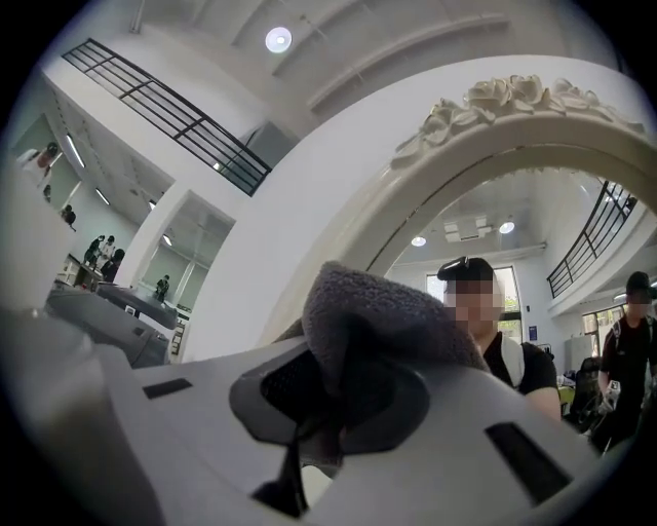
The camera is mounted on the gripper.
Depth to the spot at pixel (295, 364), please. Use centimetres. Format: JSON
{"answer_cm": 7.4}
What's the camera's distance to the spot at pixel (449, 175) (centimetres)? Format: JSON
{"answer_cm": 10.8}
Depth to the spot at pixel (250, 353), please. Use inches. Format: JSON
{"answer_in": 2.8}
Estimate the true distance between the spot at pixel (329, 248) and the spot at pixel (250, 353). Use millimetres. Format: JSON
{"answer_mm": 92}
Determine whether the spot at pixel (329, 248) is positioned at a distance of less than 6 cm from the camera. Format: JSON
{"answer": false}
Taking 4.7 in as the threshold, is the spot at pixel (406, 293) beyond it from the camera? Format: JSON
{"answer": false}
